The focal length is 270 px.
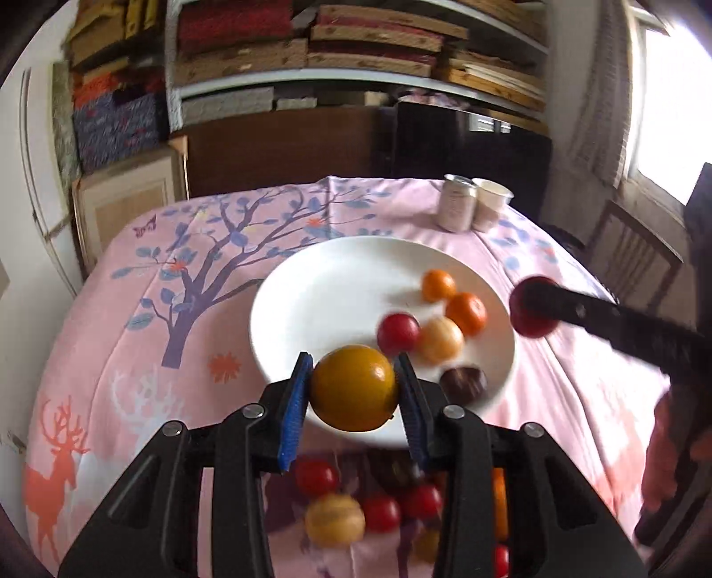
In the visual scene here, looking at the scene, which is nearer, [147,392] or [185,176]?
[147,392]

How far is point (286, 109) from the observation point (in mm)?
902

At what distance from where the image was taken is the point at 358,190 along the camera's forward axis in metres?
0.547

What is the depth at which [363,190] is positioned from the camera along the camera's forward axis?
548 millimetres

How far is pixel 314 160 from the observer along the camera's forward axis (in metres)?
1.036

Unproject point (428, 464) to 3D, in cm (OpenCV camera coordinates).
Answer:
(2.2, 4.8, 6.4)

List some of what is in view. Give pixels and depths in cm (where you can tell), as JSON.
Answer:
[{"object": "red fruit", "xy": [398, 331], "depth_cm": 22.5}, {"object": "wooden chair", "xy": [632, 249]}, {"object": "white plate", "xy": [311, 302], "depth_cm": 28.9}, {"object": "pink tablecloth", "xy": [155, 333], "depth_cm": 24.9}, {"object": "yellow-orange fruit", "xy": [353, 387], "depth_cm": 9.9}, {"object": "pale yellow fruit", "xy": [440, 340], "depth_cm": 22.5}]

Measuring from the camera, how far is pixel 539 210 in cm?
130.9

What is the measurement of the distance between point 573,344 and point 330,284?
31.7 cm

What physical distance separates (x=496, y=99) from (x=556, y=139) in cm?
46.8

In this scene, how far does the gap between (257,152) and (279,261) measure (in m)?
0.847

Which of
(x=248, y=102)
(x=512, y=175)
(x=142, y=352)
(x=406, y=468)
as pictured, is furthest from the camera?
(x=512, y=175)

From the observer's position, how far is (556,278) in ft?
1.146

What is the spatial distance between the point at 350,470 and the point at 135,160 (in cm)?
127.5

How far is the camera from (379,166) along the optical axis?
3.639 feet

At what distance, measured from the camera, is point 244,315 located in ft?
0.922

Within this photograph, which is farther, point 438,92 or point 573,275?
point 438,92

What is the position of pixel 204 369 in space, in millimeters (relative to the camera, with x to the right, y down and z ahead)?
(-140, 73, 227)
